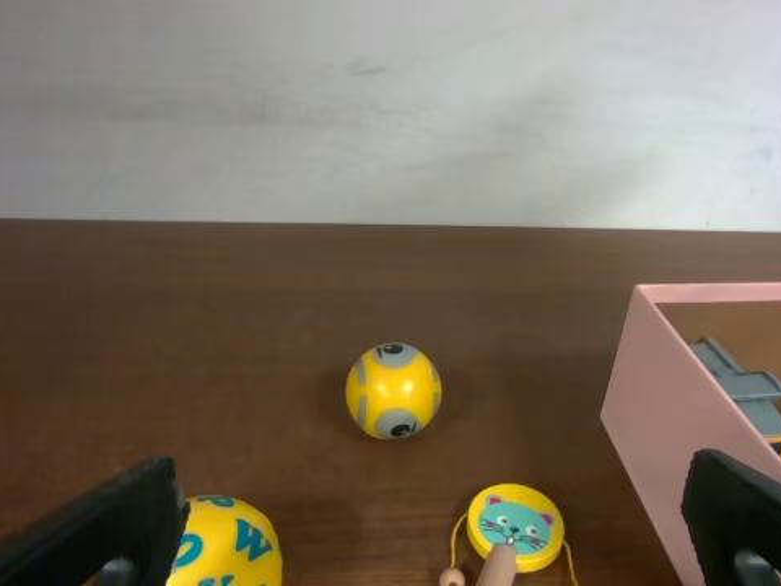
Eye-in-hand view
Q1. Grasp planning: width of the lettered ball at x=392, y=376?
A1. 57 mm

